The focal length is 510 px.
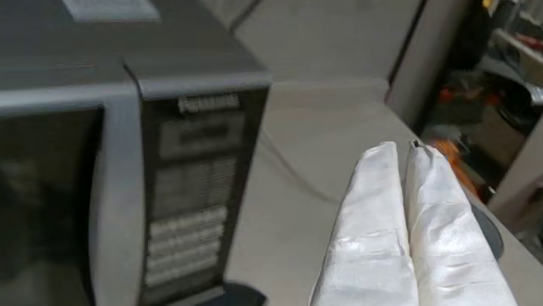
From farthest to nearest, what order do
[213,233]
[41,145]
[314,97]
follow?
[314,97] → [213,233] → [41,145]

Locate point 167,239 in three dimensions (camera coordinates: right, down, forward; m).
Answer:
(-0.079, 0.068, 0.403)

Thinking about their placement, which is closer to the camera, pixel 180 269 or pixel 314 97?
pixel 180 269

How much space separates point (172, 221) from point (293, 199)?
12.70 inches

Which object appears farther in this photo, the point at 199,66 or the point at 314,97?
the point at 314,97

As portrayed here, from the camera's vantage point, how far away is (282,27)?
80.8cm

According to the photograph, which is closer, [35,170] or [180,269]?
[35,170]

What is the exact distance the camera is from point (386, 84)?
3.300 feet

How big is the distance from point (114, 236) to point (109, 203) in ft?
0.103

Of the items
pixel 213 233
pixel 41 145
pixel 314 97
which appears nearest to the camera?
pixel 41 145

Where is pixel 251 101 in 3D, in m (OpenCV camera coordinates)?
(-0.013, -0.036, 0.362)

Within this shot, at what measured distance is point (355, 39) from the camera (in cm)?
90.7

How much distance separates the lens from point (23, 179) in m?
0.324

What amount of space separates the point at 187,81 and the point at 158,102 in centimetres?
2.2

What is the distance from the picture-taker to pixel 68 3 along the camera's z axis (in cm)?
37.2

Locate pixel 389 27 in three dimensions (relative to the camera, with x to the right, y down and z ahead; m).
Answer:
(0.222, -0.236, 0.934)

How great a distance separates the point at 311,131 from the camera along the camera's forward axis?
83.9cm

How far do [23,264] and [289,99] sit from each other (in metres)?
0.587

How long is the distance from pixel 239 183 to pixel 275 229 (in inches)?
9.81

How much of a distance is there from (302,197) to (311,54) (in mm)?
287

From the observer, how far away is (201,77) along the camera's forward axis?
0.333m

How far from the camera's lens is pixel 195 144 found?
361 mm

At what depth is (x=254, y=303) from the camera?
0.537 m
